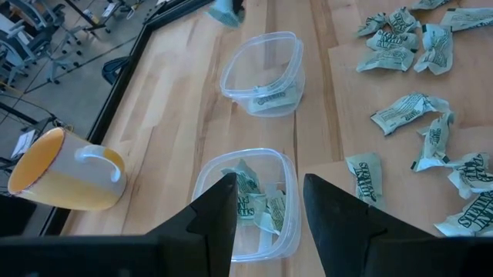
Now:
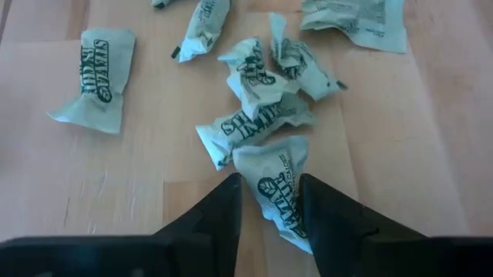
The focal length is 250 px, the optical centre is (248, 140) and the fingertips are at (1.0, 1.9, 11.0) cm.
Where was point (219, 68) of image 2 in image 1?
[446, 171]
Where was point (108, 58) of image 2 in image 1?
[369, 173]
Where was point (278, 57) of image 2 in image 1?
out of view
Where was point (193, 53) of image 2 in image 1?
[430, 166]
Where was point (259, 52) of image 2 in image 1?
[480, 161]
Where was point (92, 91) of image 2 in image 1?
[368, 195]
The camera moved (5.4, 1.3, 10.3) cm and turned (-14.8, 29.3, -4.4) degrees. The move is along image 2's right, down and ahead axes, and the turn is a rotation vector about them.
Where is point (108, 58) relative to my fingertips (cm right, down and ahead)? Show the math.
Match in image 1: (369, 173)
Lens distortion: small
Corrected for the turn = (369, 173) rotated by (14.8, -29.3, 4.4) degrees = (232, 110)
Parallax in x = 232 - 108 = 124 px
Pixels from centre = 232 - 248 = -16 px
Depth = (focal length * move right - pixels from centre * move ahead) / parallax = (250 * 5.4 - (-16) * 10.3) / 124 = (1350 - (-164.8)) / 124 = 1514.8 / 124 = 12.2 cm
Right of the camera = (x - centre x) * depth / focal length = (108 - 248) * 12.2 / 250 = -6.8 cm
Down from the camera = (y - centre y) * depth / focal length = (58 - 140) * 12.2 / 250 = -4.0 cm
From the fingertips = (right, down, depth) - fingertips = (-6.8, -4.0, 12.2) - (1.0, 1.9, 11.0) = (-7.8, -5.9, 1.2) cm
Between the fingers? no
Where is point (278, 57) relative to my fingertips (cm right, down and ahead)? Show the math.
Match in image 1: out of view, so can't triangulate
Depth ~ 11.9 cm
Right of the camera = (x - centre x) * depth / focal length = (278 - 248) * 11.9 / 250 = 1.4 cm
Down from the camera = (y - centre y) * depth / focal length = (57 - 140) * 11.9 / 250 = -4.0 cm
From the fingertips = (right, down, depth) - fingertips = (1.4, -4.0, 11.9) - (1.0, 1.9, 11.0) = (0.4, -5.9, 0.9) cm
Between the fingers? no
